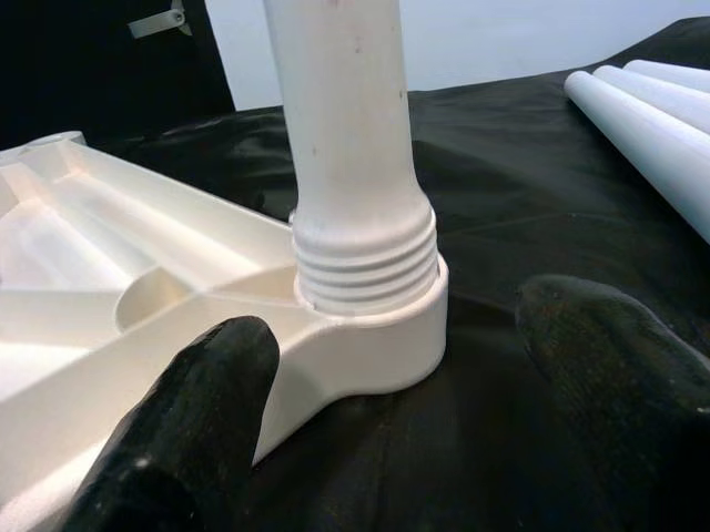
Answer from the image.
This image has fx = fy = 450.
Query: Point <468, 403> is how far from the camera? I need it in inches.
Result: About 5.6 in
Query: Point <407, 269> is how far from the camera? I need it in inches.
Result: About 5.0 in
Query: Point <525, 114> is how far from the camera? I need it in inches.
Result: About 18.8 in
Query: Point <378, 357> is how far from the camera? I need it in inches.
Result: About 5.5 in
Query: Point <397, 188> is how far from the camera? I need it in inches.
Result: About 4.8 in
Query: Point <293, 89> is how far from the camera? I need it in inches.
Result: About 4.3 in
